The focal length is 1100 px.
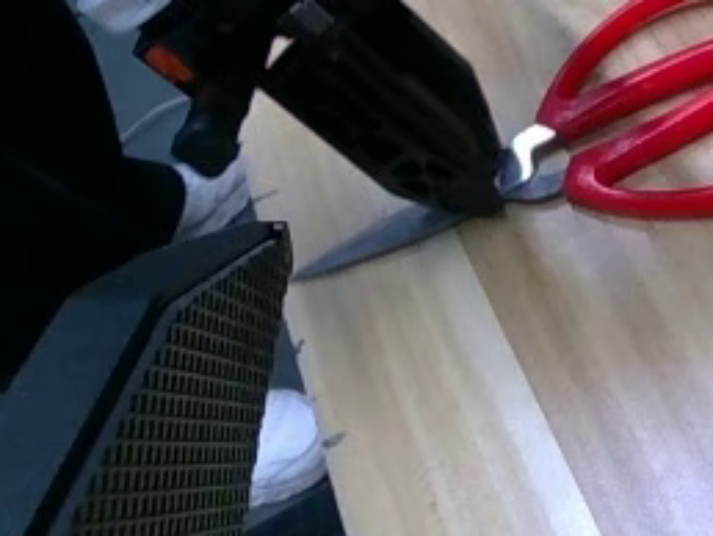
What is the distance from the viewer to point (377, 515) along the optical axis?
0.911 ft

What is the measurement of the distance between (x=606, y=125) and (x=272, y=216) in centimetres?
11.1

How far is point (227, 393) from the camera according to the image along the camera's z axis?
89 mm

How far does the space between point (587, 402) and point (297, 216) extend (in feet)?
0.40

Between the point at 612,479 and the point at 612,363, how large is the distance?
1.27 inches

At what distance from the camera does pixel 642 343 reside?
10.82 inches

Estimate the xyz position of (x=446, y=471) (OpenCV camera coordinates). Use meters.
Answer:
(0.023, 0.050, 0.276)

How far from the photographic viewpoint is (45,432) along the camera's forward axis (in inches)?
2.77

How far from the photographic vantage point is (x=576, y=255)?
0.987 ft

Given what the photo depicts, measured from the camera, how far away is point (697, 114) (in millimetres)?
304

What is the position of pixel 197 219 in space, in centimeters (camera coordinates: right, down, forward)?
(-16.2, -5.3, 119.1)

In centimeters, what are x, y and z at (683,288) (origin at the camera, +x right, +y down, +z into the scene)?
(8.6, 0.6, 27.9)

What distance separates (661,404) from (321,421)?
0.09 meters

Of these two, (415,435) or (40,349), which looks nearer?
(40,349)

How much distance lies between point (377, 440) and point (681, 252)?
3.72 inches

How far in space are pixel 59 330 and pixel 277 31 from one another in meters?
0.20

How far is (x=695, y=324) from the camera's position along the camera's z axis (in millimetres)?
271

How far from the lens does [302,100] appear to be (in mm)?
284

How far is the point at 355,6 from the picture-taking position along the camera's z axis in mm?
263

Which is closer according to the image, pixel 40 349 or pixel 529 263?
pixel 40 349
